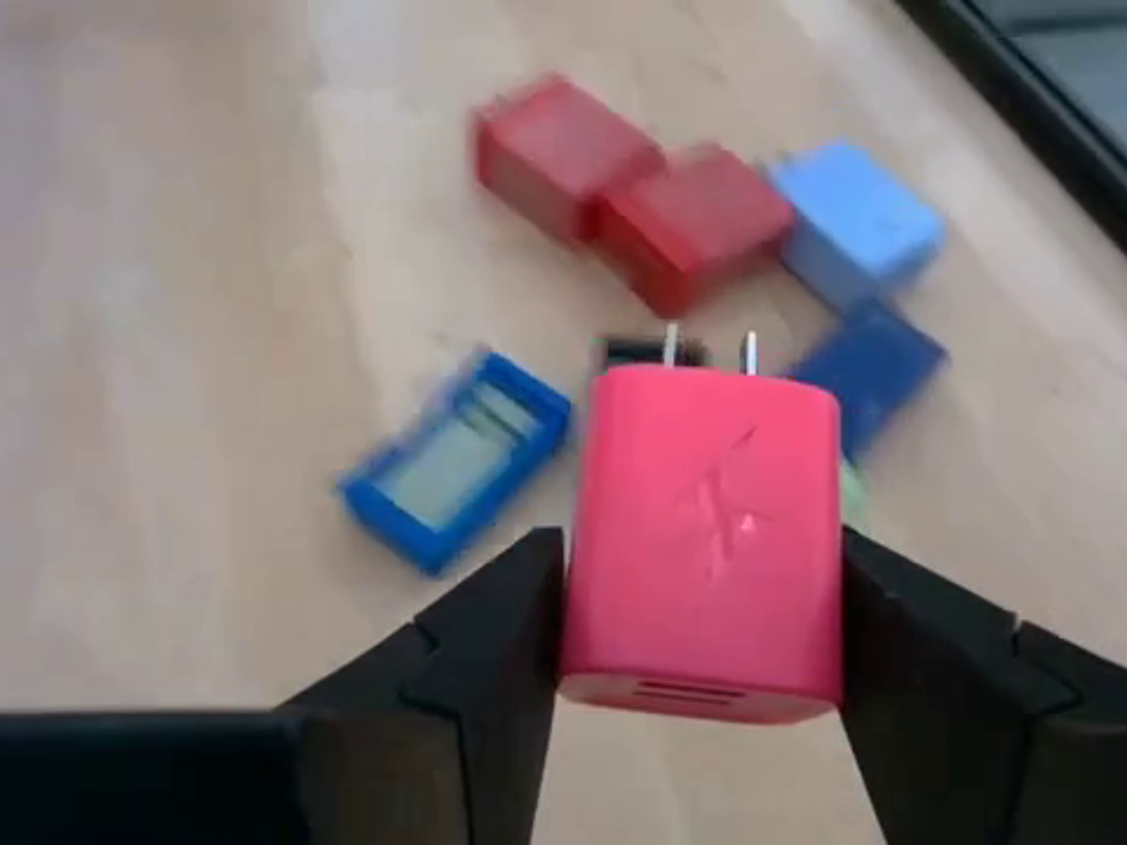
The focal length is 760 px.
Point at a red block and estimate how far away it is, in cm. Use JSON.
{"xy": [557, 149], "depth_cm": 26.2}
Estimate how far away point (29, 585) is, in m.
0.19
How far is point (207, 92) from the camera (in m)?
0.30
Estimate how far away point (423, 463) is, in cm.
20.7
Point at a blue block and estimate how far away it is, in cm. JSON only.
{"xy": [860, 245], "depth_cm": 25.3}
